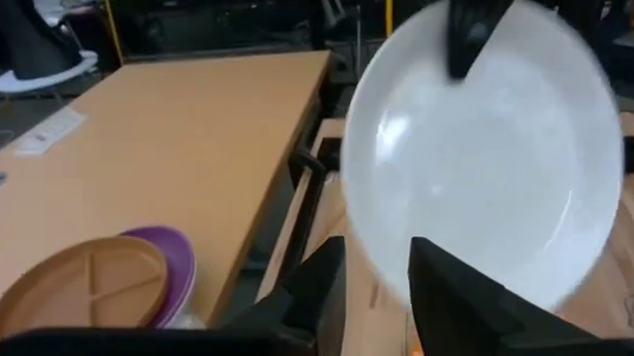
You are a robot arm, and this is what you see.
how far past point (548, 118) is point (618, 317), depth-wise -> 10.9cm
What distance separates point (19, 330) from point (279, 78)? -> 85.4cm
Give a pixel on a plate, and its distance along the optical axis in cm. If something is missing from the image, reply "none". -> (468, 174), 27.5cm
